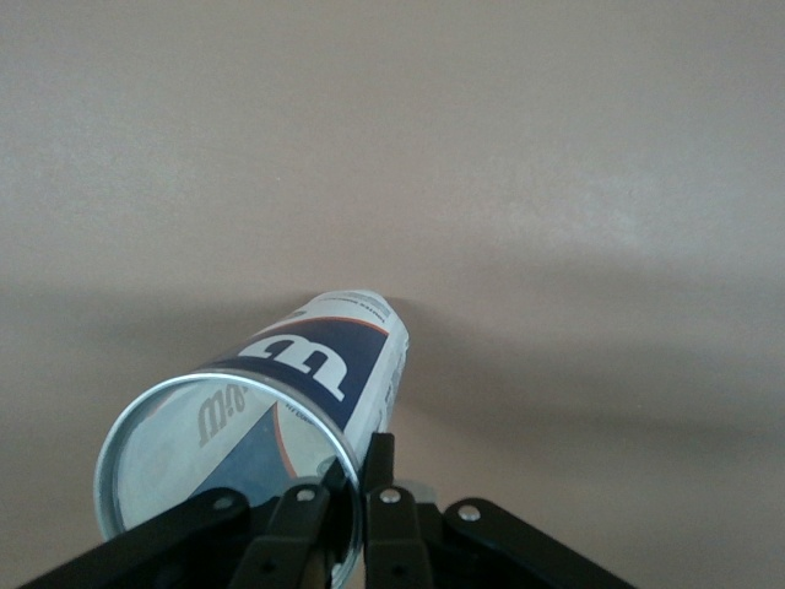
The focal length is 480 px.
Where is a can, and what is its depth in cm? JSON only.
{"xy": [254, 422], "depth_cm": 20.7}
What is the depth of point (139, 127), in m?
0.339
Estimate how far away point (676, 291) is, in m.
0.362
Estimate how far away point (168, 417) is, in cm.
16.5
